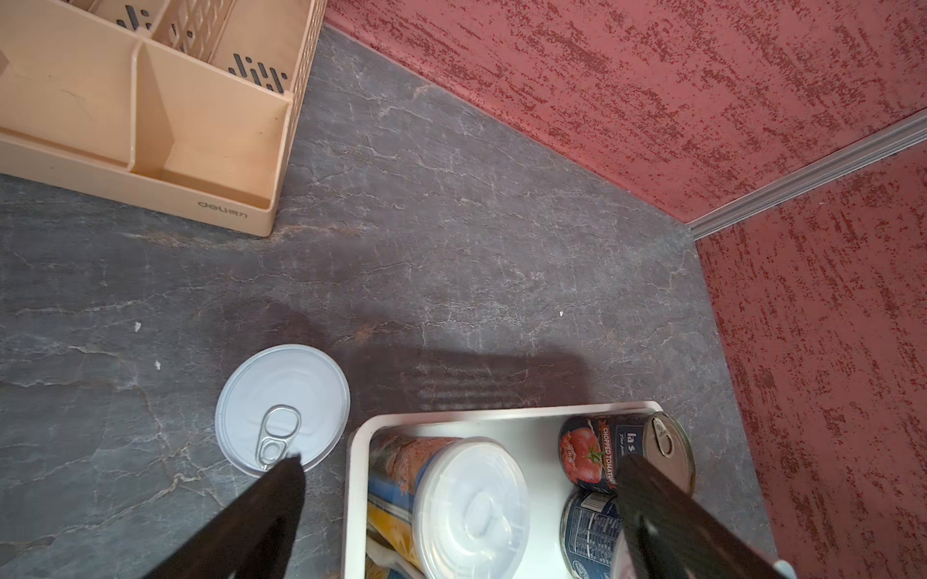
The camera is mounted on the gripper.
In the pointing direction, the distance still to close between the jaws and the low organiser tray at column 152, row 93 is 18.7 cm.
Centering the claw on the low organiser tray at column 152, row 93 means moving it 20.6 cm to the left and 9.9 cm up.
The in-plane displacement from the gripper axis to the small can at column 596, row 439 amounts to 14.2 cm to the right and 19.6 cm down.
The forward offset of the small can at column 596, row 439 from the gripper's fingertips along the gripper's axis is 17.1 cm.
